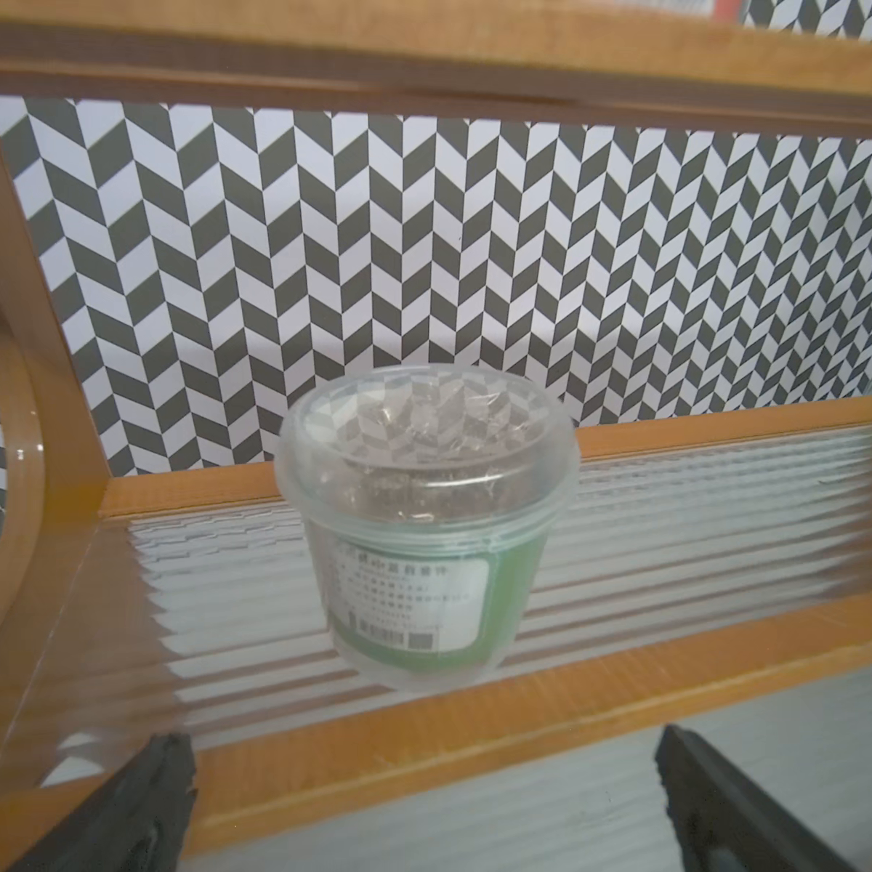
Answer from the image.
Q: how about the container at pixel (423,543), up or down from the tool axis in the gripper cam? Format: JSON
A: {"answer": "up"}
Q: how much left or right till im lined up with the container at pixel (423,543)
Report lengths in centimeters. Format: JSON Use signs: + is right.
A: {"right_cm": 0.5}
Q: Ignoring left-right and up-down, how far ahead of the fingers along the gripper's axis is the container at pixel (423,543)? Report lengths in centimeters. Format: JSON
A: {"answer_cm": 2.2}
